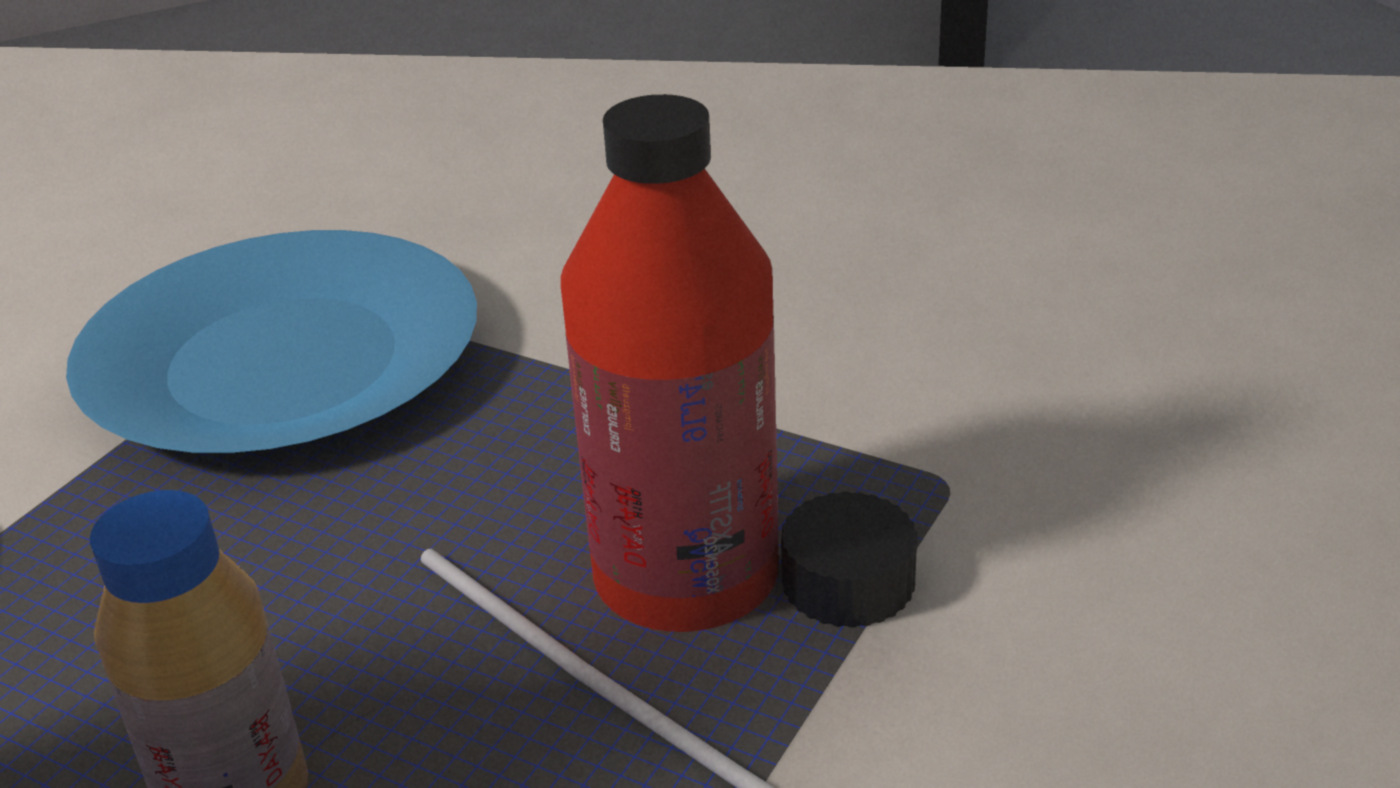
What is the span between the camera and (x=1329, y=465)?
574 millimetres

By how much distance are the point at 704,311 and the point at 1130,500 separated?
196mm

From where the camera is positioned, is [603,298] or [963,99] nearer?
[603,298]

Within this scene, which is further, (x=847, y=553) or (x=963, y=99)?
(x=963, y=99)

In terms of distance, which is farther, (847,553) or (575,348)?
(847,553)

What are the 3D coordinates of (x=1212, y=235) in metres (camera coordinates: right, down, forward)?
(0.227, -0.070, 0.709)

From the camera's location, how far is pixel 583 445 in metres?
0.497

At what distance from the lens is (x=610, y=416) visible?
475 millimetres

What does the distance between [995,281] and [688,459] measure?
254mm

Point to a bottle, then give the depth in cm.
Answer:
(190,651), 41.5 cm

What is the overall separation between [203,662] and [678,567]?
150mm

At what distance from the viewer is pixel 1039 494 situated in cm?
56.8

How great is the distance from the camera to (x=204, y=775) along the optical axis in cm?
43.8

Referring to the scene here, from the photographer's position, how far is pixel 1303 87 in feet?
2.711

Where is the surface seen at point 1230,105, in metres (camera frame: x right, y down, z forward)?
(0.270, -0.147, 0.813)

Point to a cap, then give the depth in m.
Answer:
[848, 559], 0.513 m

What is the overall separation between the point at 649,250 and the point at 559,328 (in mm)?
227

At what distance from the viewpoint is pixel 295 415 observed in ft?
2.035

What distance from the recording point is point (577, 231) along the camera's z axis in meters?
0.737
